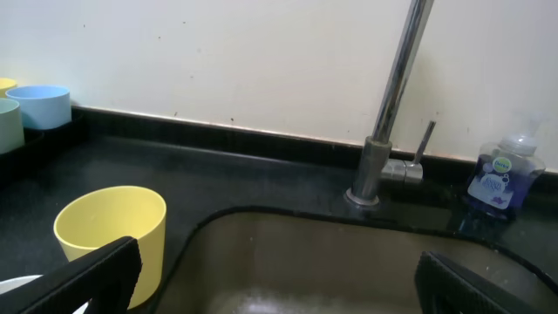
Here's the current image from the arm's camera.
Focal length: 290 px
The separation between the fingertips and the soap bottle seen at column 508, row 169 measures 371 mm.
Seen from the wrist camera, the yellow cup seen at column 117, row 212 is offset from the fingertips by 143 mm left.
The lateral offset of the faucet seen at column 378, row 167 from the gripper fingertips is 103 mm right.
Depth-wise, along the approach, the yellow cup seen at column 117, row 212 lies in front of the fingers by 98 mm.
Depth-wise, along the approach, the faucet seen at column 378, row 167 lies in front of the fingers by 214 mm.
